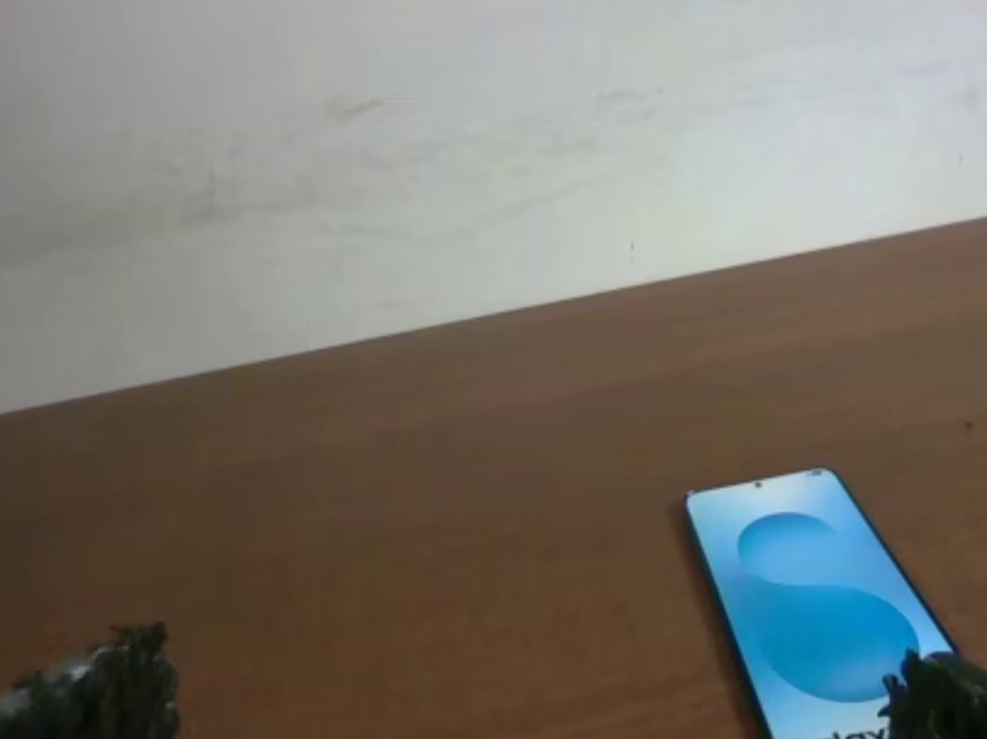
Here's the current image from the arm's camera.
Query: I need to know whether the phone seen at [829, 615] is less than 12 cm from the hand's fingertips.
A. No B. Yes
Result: A. No
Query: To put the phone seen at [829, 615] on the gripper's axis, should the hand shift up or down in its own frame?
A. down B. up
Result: A. down
